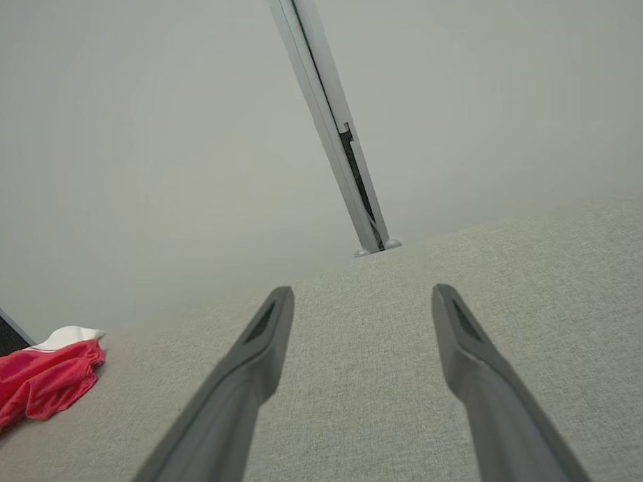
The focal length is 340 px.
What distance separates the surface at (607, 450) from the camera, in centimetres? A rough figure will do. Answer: 16 cm
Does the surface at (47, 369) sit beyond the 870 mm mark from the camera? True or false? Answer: false
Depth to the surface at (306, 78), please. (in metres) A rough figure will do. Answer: 0.58 m
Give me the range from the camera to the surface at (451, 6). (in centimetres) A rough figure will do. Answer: 51 cm
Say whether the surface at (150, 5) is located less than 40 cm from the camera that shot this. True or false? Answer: false
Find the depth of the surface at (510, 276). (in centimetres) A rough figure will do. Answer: 31 cm
